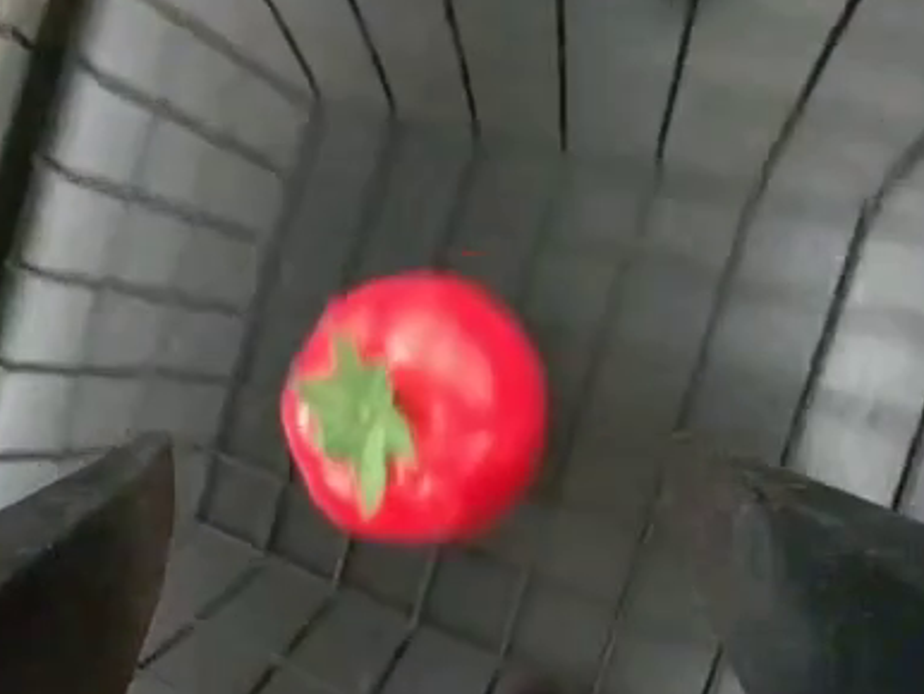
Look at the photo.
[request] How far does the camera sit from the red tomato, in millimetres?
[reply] 181mm.
